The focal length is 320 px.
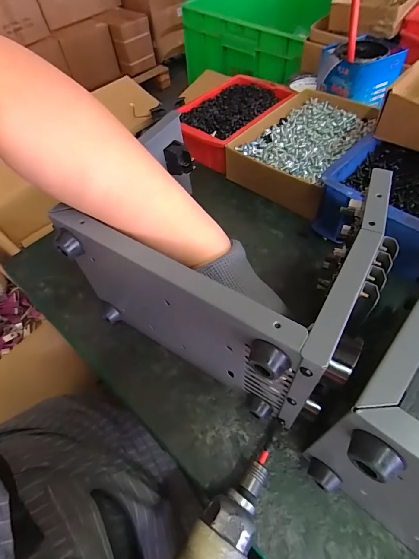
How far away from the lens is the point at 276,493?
259 millimetres

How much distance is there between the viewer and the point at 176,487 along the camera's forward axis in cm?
40.2

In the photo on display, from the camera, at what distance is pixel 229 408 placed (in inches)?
11.83

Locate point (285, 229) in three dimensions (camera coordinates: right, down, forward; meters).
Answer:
(0.101, -0.067, 0.422)

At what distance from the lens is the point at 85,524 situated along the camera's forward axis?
0.28m

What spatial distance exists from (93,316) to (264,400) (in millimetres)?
214

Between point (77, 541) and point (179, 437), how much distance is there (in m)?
0.11

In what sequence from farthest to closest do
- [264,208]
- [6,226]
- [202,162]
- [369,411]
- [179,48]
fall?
[179,48] > [6,226] > [202,162] > [264,208] > [369,411]

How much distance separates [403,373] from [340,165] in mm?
279

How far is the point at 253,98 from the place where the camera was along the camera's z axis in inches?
20.79

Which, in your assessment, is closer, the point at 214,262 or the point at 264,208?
the point at 214,262

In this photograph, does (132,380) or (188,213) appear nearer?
(188,213)

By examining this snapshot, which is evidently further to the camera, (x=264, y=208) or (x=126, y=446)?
(x=264, y=208)

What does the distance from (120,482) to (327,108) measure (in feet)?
1.97

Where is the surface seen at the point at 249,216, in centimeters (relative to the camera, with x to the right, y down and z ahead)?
(5.7, -8.9, 45.0)

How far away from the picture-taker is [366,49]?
1.766 ft

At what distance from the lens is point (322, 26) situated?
645 mm

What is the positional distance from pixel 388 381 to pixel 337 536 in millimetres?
166

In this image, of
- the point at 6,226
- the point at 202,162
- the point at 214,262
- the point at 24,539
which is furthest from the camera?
the point at 6,226

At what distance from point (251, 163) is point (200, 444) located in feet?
1.16

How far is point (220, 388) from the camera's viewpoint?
0.31m

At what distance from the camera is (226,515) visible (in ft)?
0.73

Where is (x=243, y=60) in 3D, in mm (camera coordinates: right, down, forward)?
(96, -613, 895)
